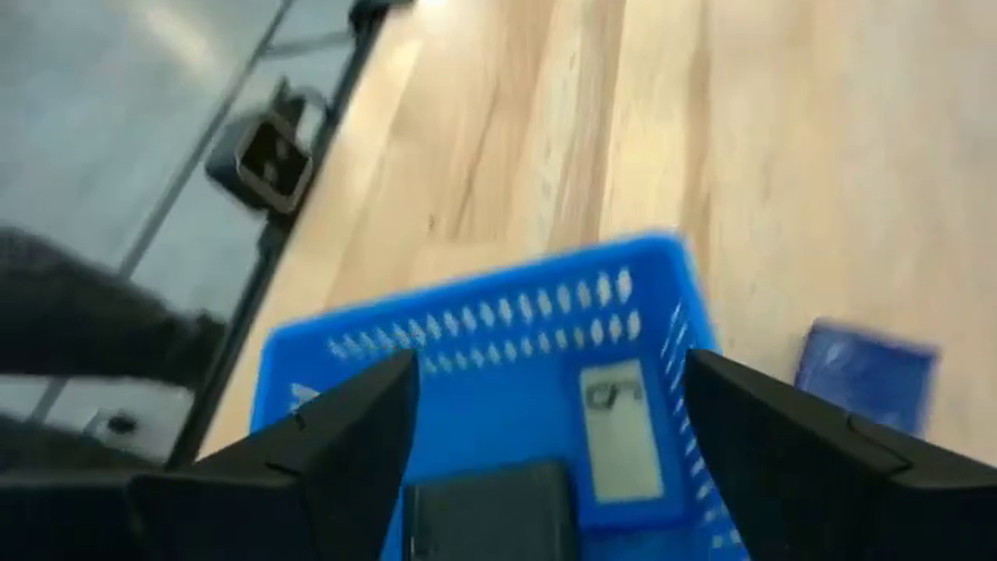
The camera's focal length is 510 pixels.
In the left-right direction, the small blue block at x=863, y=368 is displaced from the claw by 0.10 meters to the right.
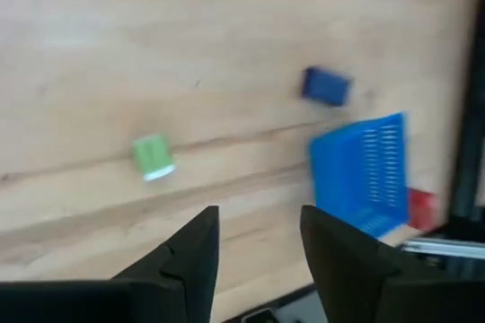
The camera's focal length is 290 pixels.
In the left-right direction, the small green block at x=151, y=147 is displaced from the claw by 0.08 meters to the left.
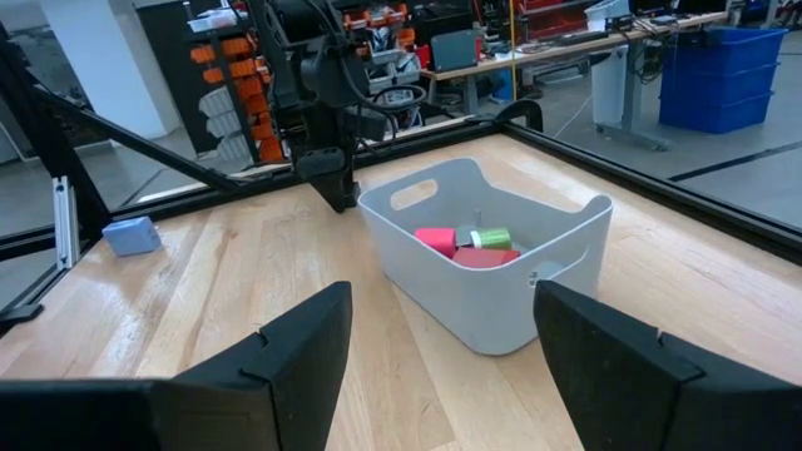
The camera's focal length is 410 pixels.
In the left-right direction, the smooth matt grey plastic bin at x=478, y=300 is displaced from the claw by 0.04 meters to the right.
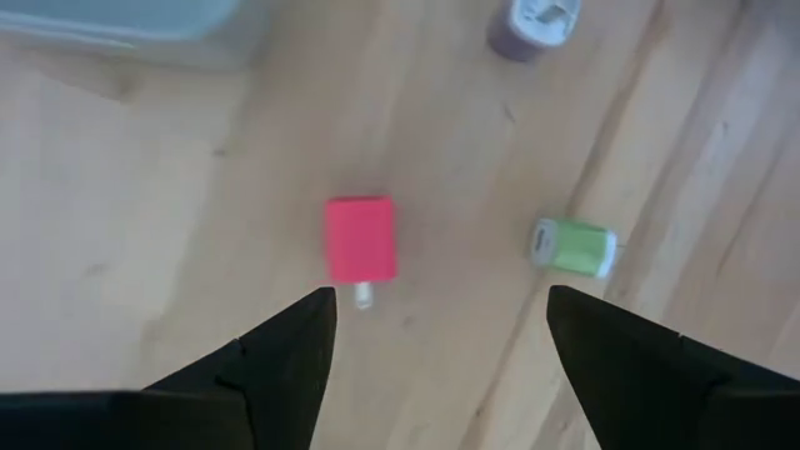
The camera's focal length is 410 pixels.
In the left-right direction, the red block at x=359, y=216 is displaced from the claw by 0.03 meters to the left.
